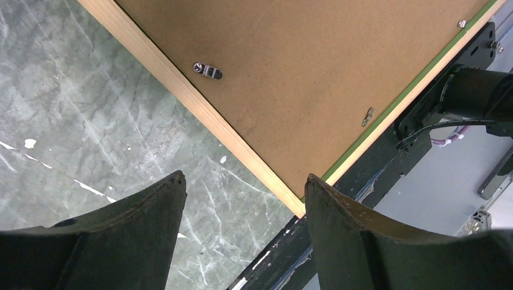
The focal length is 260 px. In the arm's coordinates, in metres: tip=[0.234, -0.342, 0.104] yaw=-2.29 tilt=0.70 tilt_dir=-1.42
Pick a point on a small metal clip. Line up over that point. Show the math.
Small metal clip: at (368, 119)
Going straight down, the gripper lands at: (198, 132)
Offset right in the picture ≈ 0.195 m
Offset up in the picture ≈ -0.009 m (measured in the arm's xy plane; from this camera angle, the point appears above the landing spot)
Picture right, in the arm's axes = (cos(yaw), sin(yaw)) = (cos(-2.29), sin(-2.29)) = (-0.659, -0.752)
Picture up, in the arm's axes = (-sin(yaw), cos(yaw)) = (0.752, -0.659)
Move = offset right × picture right + offset up × picture up = 0.195 × (-0.659, -0.752) + (-0.009) × (0.752, -0.659) = (-0.135, -0.141) m
Goal = tip + move = (0.234, -0.342) + (-0.135, -0.141) = (0.099, -0.483) m
Length of the move = √((-0.135)² + (-0.141)²) = 0.195 m
Lined up before the move (within 0.02 m)? 0.195 ≥ 0.02, so no
